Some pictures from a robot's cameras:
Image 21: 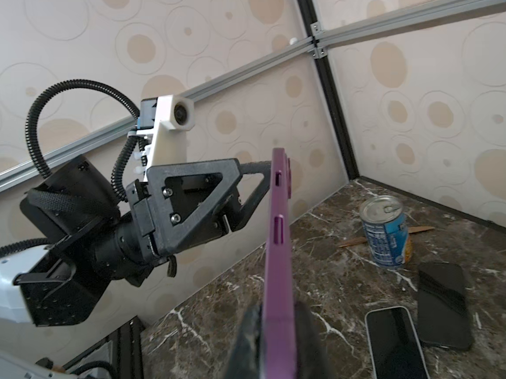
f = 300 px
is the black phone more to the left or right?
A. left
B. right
B
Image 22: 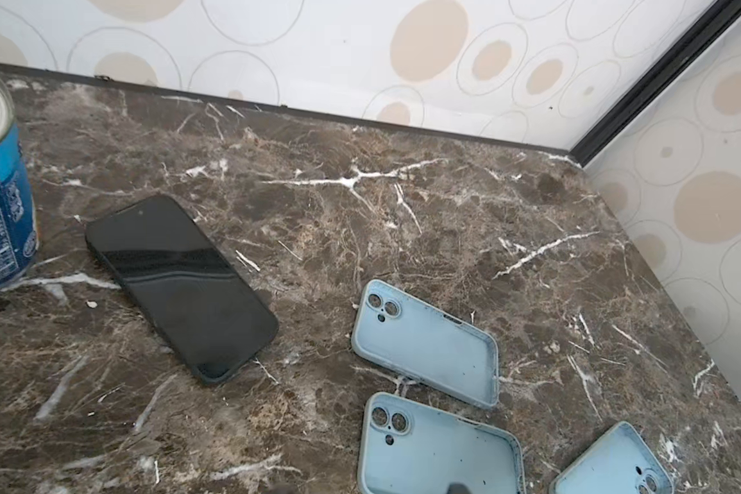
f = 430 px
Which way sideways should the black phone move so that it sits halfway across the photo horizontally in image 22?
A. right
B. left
A
